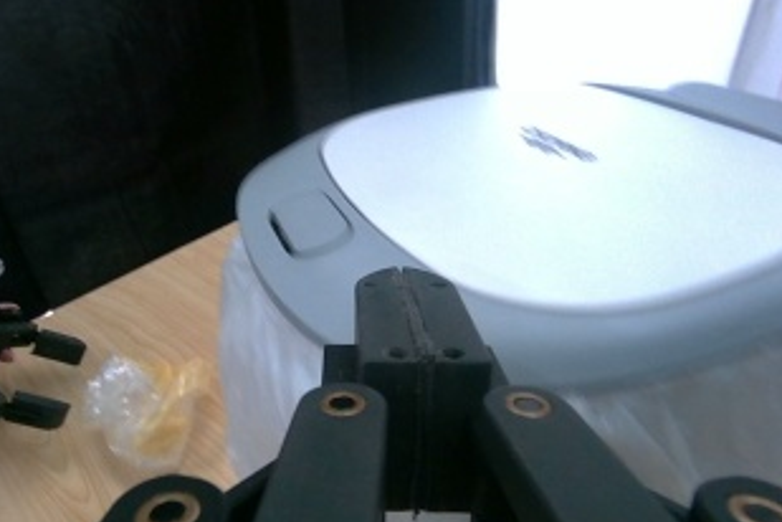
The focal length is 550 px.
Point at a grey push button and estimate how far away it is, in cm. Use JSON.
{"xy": [307, 221], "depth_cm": 18.1}
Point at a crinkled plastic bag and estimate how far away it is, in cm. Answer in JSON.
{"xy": [142, 394], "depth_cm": 44.2}
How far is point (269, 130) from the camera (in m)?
1.597
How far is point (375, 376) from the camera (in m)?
0.080
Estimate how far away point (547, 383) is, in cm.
10.4
